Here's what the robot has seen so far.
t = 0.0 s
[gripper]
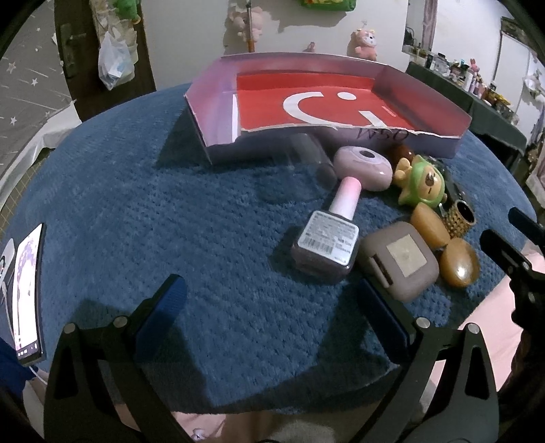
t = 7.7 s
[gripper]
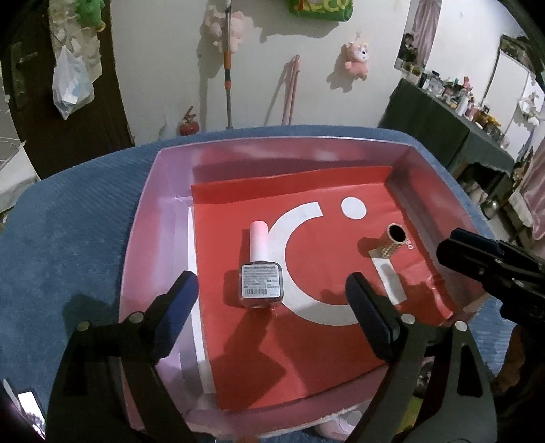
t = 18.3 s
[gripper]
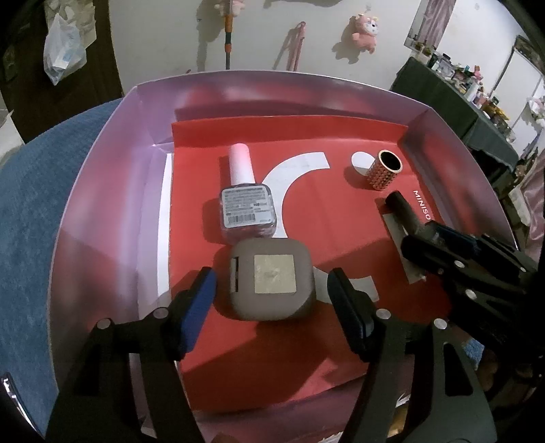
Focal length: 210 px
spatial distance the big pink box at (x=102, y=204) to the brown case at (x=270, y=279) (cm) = 10.4
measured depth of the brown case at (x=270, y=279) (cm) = 10.9
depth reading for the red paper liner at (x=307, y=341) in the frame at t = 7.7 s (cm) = 14.6
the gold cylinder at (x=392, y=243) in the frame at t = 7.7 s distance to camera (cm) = 18.1
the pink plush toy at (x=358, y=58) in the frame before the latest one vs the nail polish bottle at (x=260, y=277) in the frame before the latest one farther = pink plush toy
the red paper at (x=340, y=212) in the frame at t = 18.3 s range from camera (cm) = 16.1
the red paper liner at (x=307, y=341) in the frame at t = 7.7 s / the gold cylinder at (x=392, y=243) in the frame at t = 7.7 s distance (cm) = 12.2
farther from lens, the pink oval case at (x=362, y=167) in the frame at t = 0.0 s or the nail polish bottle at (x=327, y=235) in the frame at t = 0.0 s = pink oval case
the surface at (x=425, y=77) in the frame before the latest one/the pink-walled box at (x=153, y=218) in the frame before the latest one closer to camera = pink-walled box at (x=153, y=218) in the frame before the latest one
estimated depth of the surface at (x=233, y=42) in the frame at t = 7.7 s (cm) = 74.9
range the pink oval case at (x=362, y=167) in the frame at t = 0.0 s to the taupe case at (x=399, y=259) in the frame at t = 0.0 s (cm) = 7.3
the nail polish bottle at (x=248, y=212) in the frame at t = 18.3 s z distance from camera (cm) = 12.8
